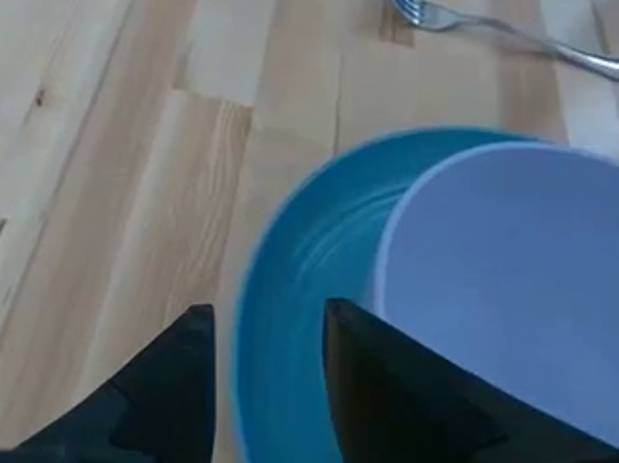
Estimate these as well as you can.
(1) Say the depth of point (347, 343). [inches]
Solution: ~3.6 inches
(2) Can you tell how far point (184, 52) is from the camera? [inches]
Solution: ~12.8 inches
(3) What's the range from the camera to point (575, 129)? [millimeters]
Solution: ~382 millimeters
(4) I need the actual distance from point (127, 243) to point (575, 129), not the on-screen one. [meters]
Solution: ~0.268 meters
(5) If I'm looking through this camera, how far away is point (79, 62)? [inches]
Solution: ~11.8 inches
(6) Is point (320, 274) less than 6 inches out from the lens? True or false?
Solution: false
